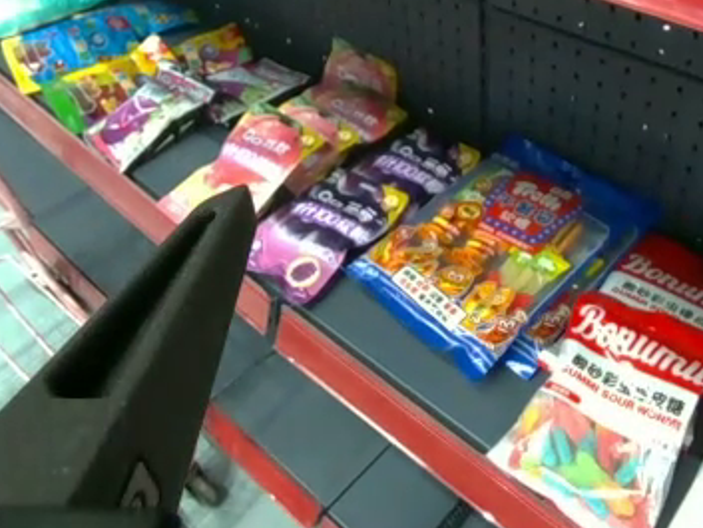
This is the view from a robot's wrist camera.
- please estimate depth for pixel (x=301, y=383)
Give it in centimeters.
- 102.8 cm
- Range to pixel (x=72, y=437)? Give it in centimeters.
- 8.2 cm
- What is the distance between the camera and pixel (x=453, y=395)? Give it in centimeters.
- 52.7 cm
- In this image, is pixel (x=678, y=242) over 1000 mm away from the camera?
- Nope
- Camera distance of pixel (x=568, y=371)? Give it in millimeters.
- 485 mm
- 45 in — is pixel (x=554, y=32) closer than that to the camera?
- Yep
